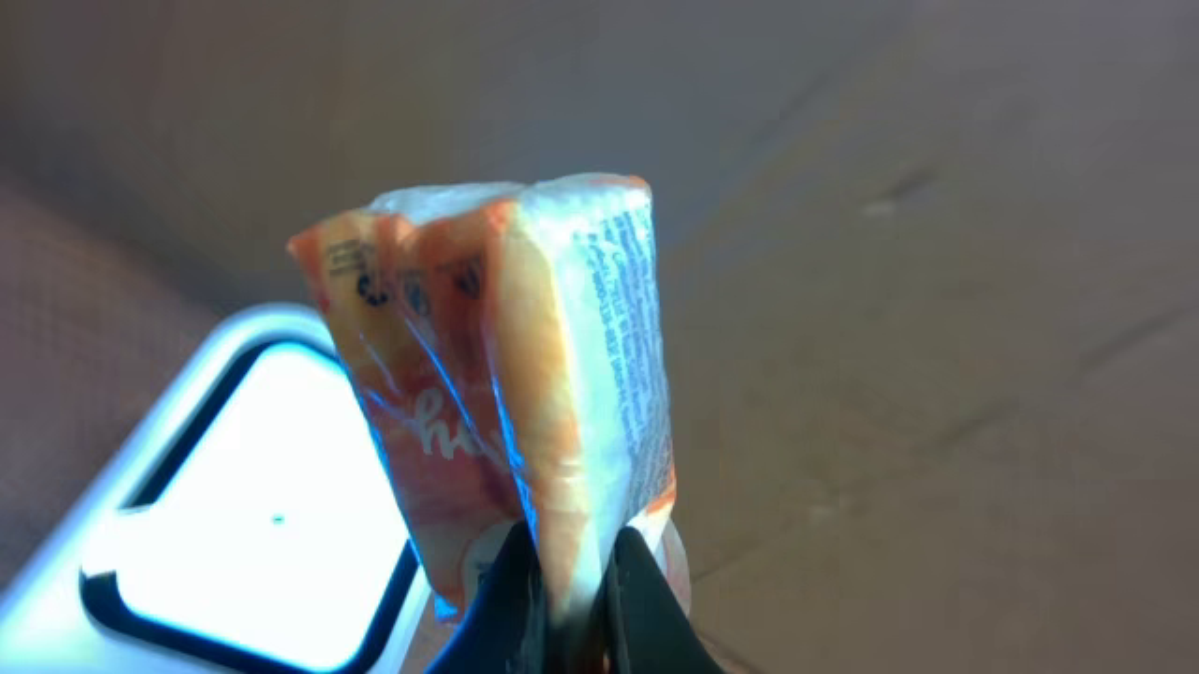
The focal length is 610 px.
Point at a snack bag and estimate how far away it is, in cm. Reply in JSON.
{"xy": [484, 289], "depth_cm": 7.0}
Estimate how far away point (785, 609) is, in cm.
32.6
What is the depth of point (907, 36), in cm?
17.2
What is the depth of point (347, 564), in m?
0.162
